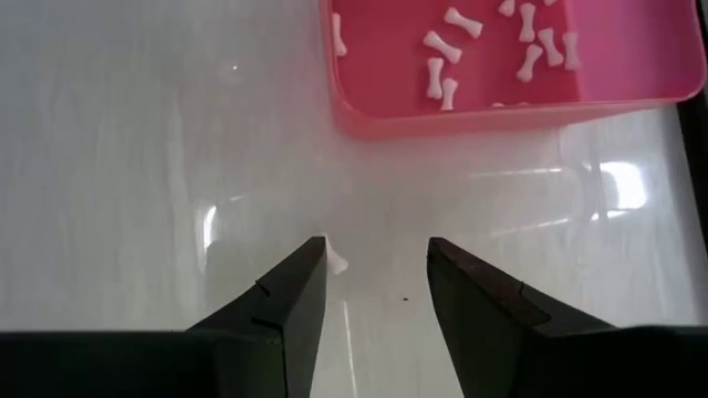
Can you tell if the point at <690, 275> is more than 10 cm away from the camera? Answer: yes
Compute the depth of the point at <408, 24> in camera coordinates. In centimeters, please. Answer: 22.1 cm
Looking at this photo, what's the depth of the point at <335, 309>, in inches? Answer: 7.9 in
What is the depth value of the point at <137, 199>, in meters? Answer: 0.189 m
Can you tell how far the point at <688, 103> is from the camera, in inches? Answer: 9.7 in
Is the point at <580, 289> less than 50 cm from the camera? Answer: yes
